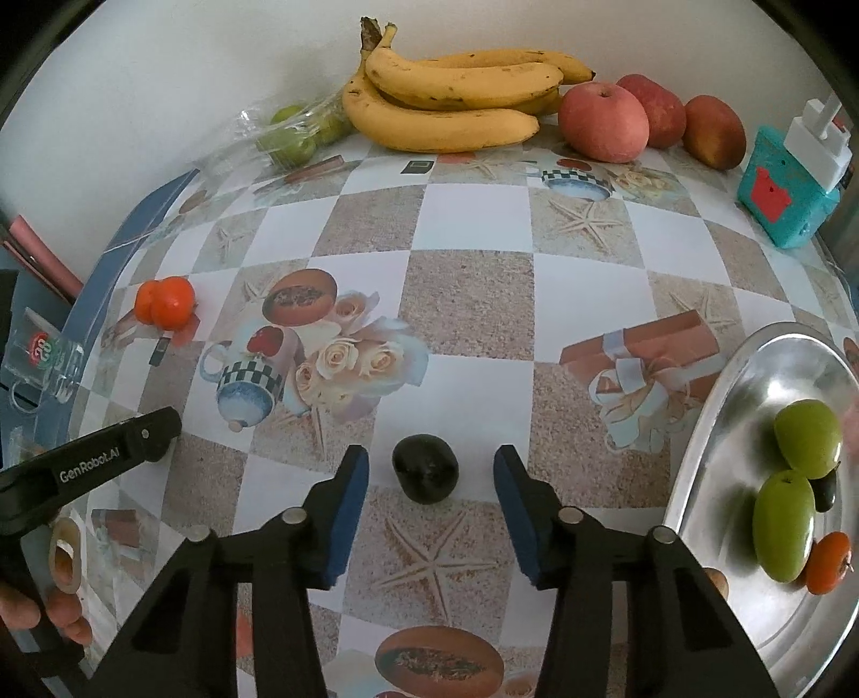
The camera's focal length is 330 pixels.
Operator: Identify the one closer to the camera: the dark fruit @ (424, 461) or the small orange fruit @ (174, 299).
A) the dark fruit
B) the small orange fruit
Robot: A) the dark fruit
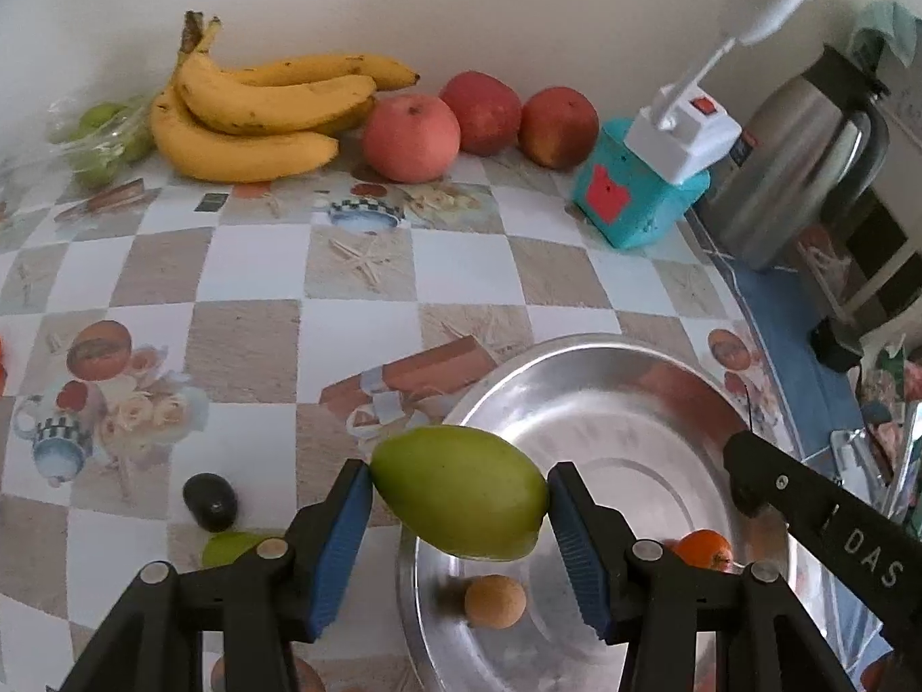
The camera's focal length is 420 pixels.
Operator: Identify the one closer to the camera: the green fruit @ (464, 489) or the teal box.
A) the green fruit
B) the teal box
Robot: A) the green fruit
